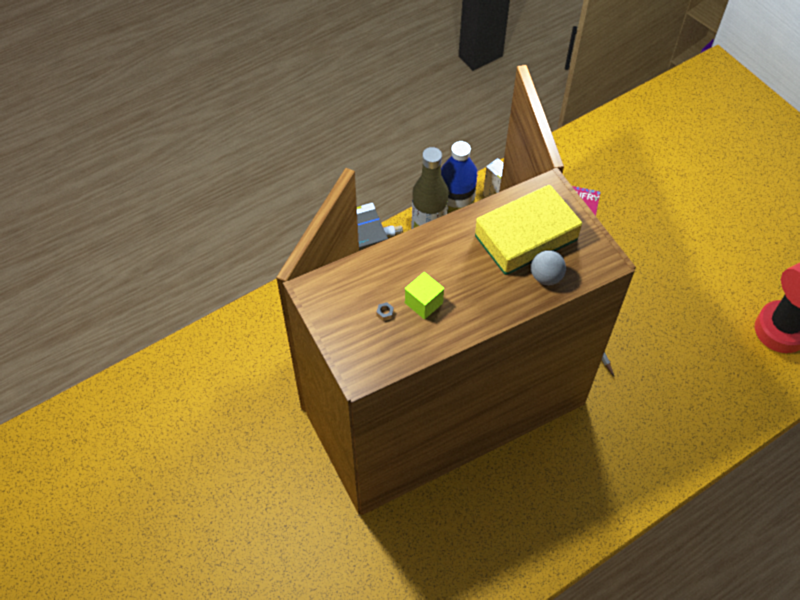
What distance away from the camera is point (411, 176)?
2.703 meters

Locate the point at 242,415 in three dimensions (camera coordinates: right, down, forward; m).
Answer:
(-0.251, 0.184, 1.532)

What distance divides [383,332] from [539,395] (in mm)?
344

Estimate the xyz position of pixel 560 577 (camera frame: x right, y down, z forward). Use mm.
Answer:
(233, 403, 1395)

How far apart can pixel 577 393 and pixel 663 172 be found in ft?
1.792

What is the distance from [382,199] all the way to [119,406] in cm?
127.1

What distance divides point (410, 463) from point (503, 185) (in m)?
0.522

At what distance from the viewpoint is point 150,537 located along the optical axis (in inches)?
56.10

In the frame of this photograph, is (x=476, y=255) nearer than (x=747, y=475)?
Yes

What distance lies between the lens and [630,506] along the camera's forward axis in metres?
1.454

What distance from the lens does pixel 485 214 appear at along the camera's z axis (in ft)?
4.022

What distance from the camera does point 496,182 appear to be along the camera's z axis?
5.614ft

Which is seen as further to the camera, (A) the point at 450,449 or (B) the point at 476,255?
(A) the point at 450,449

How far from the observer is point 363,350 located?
115.8cm

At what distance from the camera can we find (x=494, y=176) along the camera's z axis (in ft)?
5.592

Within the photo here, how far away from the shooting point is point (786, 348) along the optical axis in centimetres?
158.0

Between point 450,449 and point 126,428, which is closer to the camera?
point 450,449
